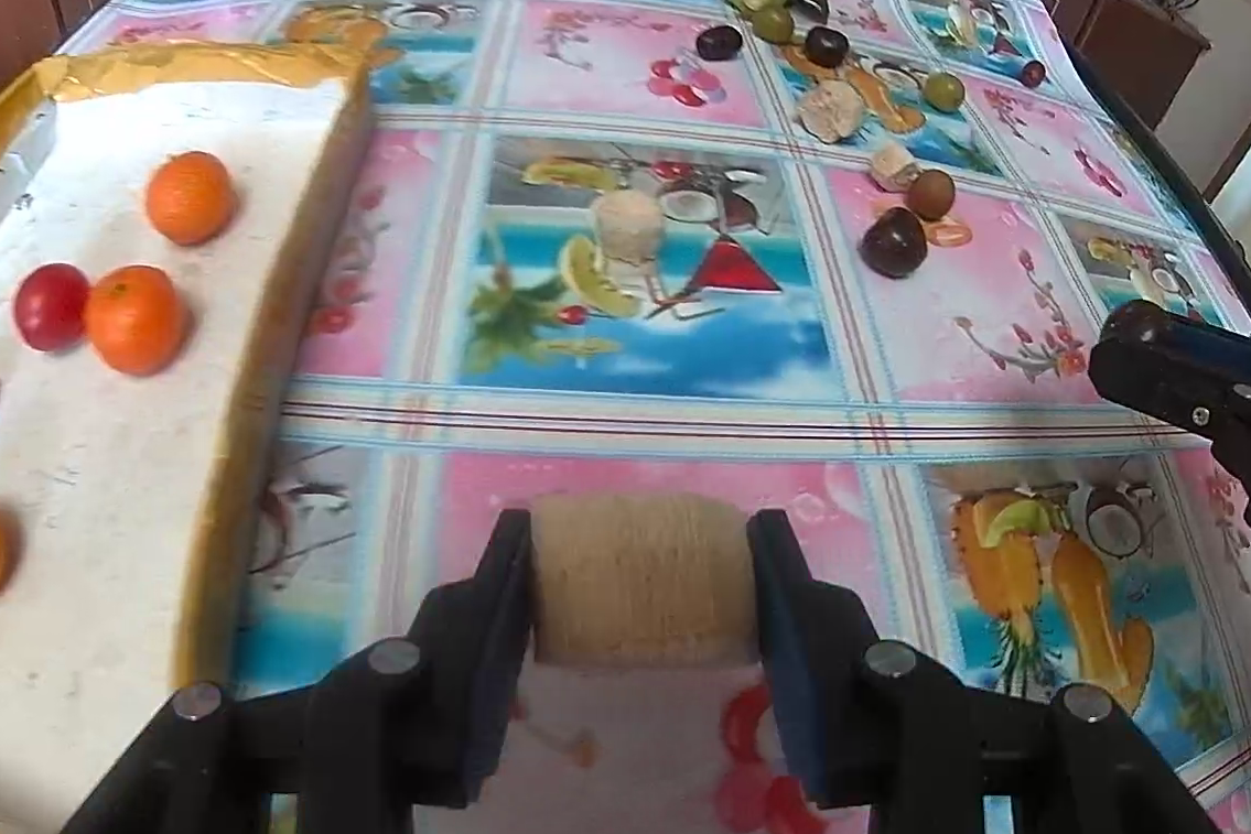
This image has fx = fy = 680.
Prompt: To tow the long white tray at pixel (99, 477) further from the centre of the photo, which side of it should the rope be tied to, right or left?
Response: left

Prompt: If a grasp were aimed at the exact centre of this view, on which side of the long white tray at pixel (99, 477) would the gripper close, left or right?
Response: right

